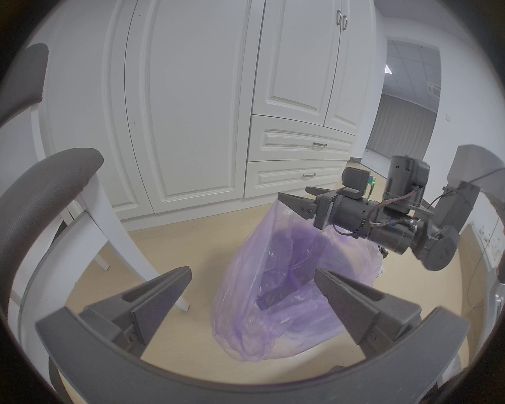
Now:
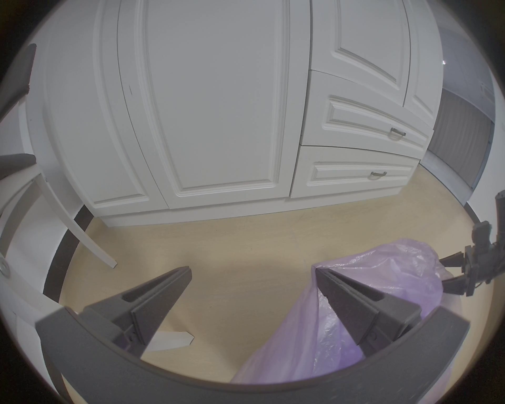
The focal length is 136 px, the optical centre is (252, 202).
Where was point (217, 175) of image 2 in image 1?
[192, 185]
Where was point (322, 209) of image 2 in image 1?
[270, 205]
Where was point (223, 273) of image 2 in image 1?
[203, 255]
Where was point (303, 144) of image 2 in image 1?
[249, 161]
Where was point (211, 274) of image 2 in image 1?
[194, 257]
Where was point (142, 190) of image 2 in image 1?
[134, 198]
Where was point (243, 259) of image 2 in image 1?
[216, 243]
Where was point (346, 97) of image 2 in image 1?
[276, 128]
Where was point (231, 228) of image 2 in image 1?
[203, 224]
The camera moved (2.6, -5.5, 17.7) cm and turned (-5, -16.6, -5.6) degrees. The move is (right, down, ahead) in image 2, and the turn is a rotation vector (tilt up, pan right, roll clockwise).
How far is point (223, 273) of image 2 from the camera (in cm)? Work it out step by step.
In image 1: (203, 255)
Lens distortion: too large to triangulate
Estimated depth ~ 34.7 cm
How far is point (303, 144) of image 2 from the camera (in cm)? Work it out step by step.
In image 1: (249, 161)
Lens distortion: small
Without the rotation = (249, 161) rotated by (5, 16.6, 5.6) degrees = (295, 147)
Parallax in x = 295 - 303 = -8 px, too small to triangulate
Estimated depth ~ 32.5 cm
